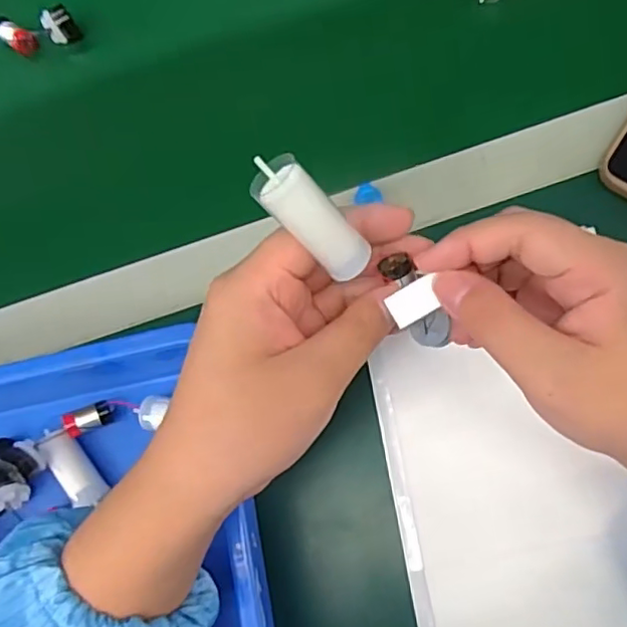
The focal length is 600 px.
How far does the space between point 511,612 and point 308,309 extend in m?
0.214

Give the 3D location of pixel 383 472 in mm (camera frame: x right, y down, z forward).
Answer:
(42, 95, 348)

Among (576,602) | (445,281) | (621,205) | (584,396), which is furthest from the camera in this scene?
(621,205)

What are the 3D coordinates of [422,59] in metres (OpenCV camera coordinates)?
(0.084, -0.189, 0.458)

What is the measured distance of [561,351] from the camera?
8.82 inches

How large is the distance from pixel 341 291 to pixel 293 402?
0.071 metres

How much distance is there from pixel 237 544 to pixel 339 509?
75mm

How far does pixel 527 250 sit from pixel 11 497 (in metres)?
0.325

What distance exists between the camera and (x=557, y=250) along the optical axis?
227 mm

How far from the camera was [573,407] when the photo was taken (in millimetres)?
223

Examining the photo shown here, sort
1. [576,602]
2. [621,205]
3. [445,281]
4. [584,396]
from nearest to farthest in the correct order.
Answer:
1. [584,396]
2. [445,281]
3. [576,602]
4. [621,205]

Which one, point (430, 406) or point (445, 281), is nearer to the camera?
point (445, 281)

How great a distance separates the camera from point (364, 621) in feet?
1.111

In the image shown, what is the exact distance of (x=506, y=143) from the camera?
37.6cm

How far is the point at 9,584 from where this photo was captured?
0.761 ft

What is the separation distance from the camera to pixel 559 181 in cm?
37.2

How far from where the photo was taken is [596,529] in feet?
1.051

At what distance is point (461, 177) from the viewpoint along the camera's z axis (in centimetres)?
38.4

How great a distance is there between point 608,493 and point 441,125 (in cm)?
29.7

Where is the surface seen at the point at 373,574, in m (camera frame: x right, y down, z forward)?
(0.035, 0.153, 0.340)

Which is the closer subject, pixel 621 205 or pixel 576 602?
pixel 576 602

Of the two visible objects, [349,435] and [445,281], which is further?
[349,435]

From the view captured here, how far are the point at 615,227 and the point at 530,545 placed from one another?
7.86 inches
